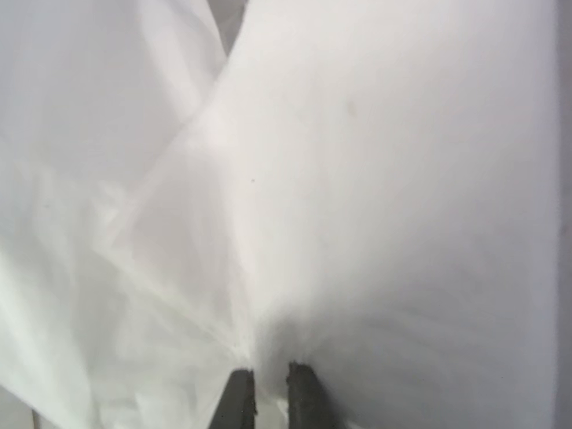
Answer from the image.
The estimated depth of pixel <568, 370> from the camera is 0.07 meters.
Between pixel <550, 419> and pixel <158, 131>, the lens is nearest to pixel <550, 419>.
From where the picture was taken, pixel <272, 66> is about 0.08 meters away.
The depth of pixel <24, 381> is 0.10 meters.
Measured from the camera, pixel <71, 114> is 0.08 meters away.
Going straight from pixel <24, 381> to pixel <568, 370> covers 0.12 meters.
